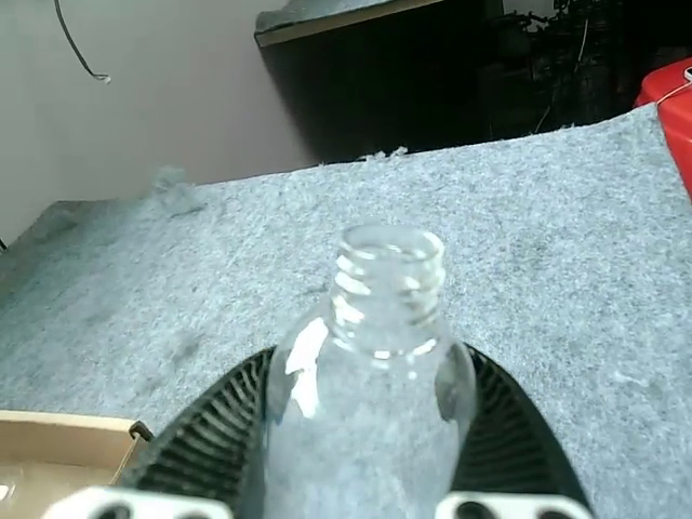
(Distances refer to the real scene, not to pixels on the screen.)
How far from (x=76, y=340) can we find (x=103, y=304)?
0.035m

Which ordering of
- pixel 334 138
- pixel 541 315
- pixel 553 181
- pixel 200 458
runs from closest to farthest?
pixel 200 458
pixel 541 315
pixel 553 181
pixel 334 138

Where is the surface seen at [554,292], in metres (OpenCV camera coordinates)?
(0.102, 0.017, 0.255)

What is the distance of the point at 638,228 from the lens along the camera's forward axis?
27.1 cm

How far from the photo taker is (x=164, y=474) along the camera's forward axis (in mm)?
81

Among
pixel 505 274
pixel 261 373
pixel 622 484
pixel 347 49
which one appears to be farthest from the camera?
pixel 347 49

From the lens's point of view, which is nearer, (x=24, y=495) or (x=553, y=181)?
(x=24, y=495)

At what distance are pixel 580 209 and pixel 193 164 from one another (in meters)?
0.668

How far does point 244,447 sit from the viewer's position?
0.299ft

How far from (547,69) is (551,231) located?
5.724 feet

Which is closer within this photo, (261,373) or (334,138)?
(261,373)

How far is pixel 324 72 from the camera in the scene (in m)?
1.136

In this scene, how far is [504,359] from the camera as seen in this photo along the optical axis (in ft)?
0.766

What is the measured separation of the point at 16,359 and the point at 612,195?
428mm

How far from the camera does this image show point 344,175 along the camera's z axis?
1.368 ft

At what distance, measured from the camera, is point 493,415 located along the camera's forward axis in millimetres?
100

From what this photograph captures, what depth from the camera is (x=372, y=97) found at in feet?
4.051

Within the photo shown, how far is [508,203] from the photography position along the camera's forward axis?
0.322 meters

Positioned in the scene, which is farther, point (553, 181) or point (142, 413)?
point (553, 181)

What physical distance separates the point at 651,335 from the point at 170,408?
0.818ft

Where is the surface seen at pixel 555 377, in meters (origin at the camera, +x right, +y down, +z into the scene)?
(0.088, 0.053, 0.219)

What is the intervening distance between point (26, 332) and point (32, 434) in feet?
0.554

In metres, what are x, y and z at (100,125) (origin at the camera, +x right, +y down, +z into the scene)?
(-0.340, -0.177, 0.646)
